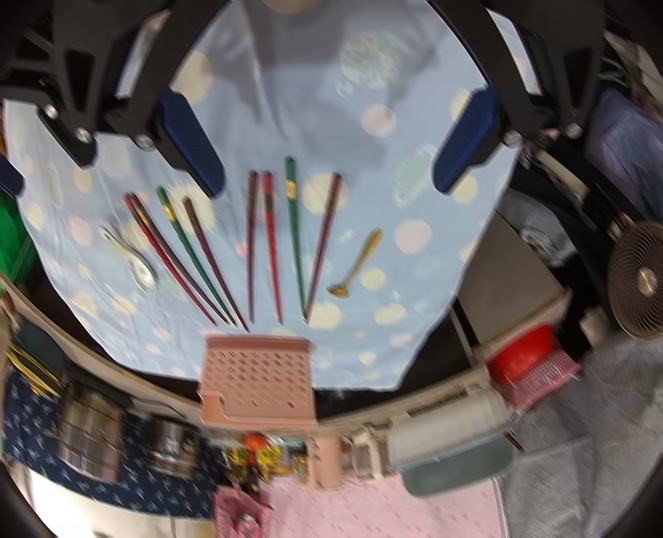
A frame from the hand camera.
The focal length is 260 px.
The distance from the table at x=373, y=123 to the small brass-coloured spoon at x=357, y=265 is 6.8 inches.
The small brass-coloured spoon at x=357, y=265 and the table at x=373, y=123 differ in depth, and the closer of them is the table.
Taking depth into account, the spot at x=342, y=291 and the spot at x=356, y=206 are 5.1 inches apart.
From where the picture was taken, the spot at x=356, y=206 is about 10.2 inches away.
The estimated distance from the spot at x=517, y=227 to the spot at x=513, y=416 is 27.0 inches.
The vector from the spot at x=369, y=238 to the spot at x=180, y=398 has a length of 29.1 inches.
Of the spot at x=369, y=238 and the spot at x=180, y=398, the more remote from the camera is the spot at x=180, y=398.
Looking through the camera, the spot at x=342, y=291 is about 13.6 inches away.
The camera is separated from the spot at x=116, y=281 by 11.2 inches.
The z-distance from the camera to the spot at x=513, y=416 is 24.3 inches.
